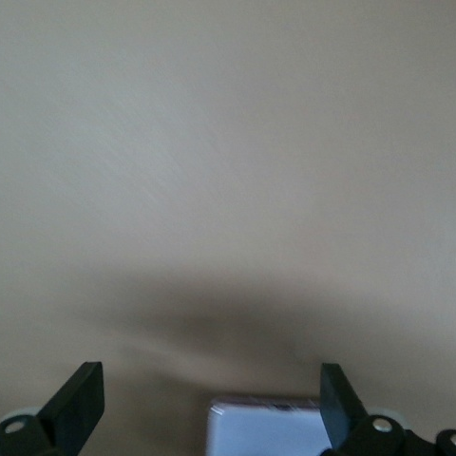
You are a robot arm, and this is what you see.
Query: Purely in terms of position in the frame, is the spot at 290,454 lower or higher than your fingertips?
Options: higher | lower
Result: lower
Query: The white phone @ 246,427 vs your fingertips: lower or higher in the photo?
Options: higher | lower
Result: lower
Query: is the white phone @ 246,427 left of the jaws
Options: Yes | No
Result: No
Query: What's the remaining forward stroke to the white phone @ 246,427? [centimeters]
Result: 2.2cm
